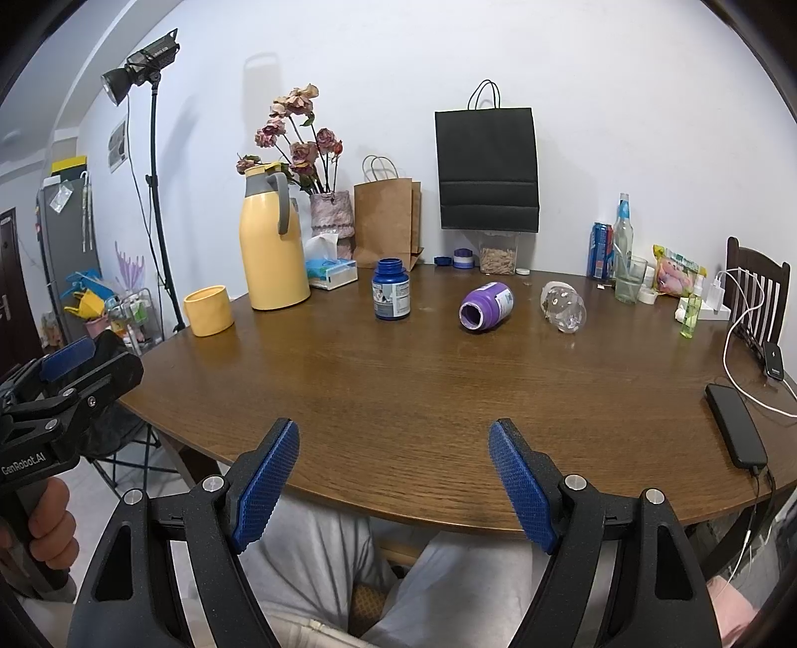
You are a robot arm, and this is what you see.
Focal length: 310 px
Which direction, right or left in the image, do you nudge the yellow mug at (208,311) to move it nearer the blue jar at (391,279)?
Right

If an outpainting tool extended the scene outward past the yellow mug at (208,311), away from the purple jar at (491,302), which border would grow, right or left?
Left

